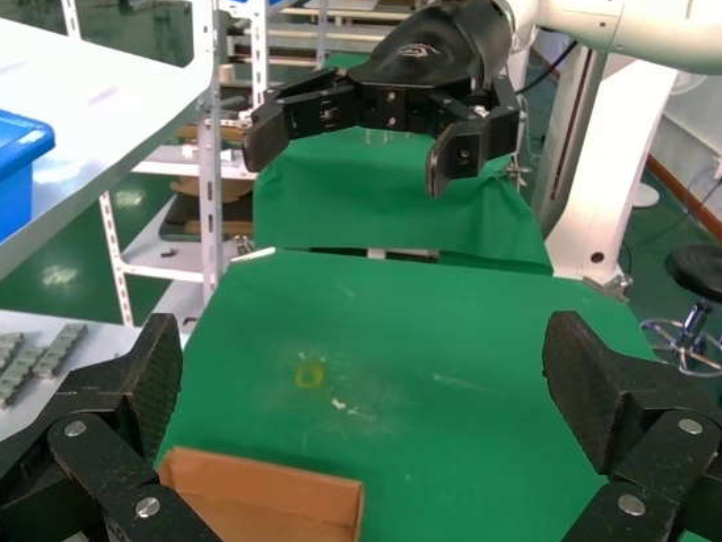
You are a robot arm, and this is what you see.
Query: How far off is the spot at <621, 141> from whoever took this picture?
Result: 1.881 m
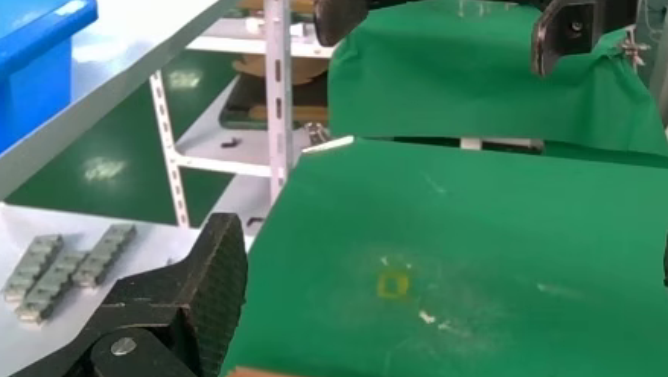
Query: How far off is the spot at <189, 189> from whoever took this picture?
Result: 2.342 m
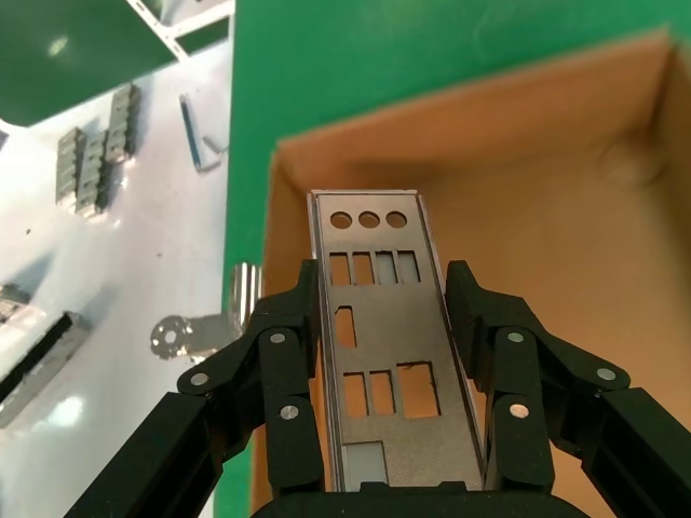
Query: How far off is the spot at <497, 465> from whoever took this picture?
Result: 0.082 m
